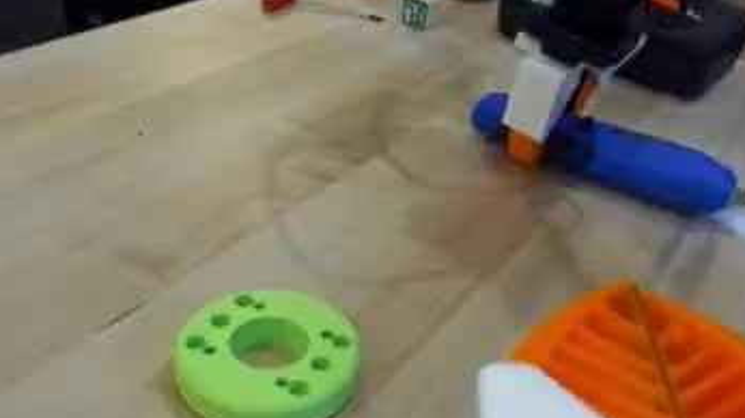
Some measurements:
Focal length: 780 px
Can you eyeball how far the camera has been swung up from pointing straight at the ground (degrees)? 58°
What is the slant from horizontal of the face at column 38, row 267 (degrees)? 0°
